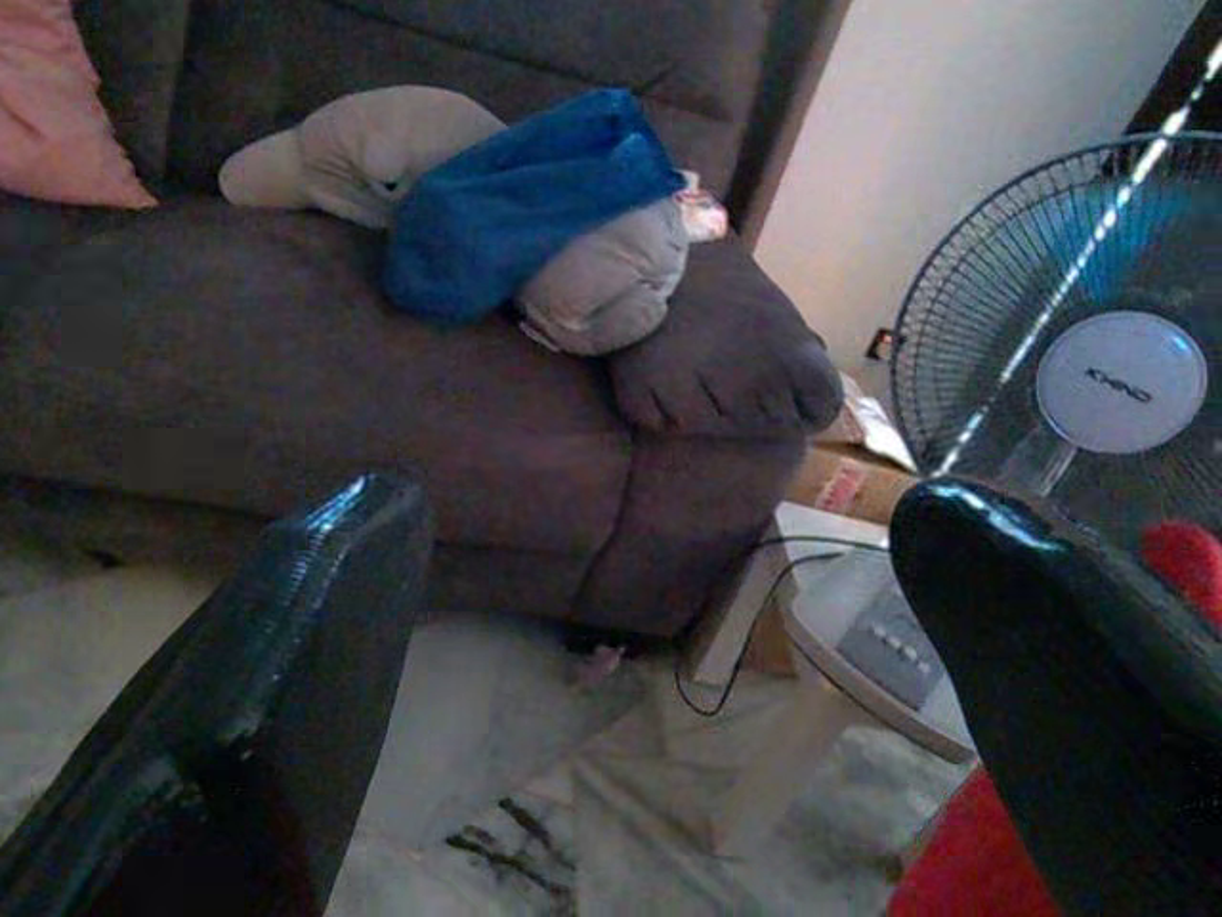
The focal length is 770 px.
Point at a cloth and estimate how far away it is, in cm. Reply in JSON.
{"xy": [493, 211], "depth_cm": 87.3}
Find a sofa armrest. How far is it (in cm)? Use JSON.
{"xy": [732, 363], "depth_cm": 87.7}
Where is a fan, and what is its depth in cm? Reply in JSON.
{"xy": [1058, 358], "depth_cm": 55.0}
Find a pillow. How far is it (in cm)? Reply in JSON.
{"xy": [62, 153], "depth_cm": 89.2}
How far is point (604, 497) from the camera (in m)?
0.937
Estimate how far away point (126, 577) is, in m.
0.998
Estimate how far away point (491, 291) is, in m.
0.903
